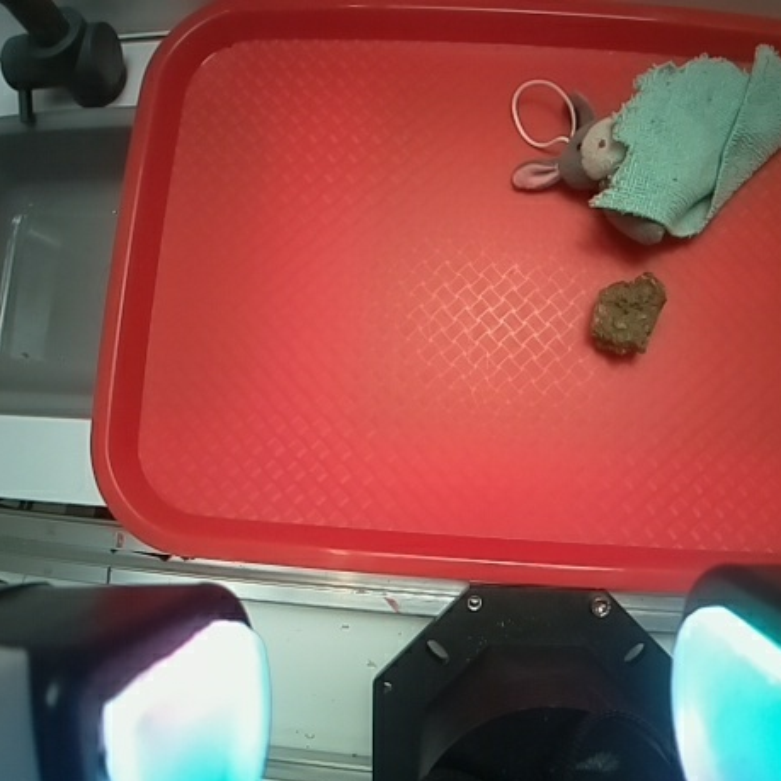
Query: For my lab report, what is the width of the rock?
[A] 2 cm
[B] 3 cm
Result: [B] 3 cm
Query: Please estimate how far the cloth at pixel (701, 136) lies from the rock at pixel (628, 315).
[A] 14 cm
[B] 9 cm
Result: [B] 9 cm
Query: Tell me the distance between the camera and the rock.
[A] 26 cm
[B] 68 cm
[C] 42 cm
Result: [A] 26 cm
